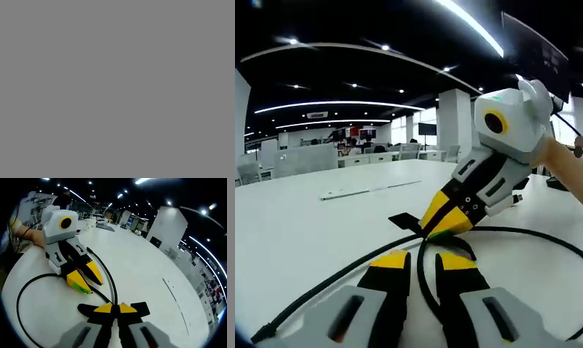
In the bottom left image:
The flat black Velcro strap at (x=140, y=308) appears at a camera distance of 0.140 m.
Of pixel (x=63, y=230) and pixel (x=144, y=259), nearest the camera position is pixel (x=63, y=230).
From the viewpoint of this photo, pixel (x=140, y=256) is 0.385 m away.
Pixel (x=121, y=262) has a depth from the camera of 0.262 m.
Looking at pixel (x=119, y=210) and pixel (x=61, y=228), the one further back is pixel (x=119, y=210).
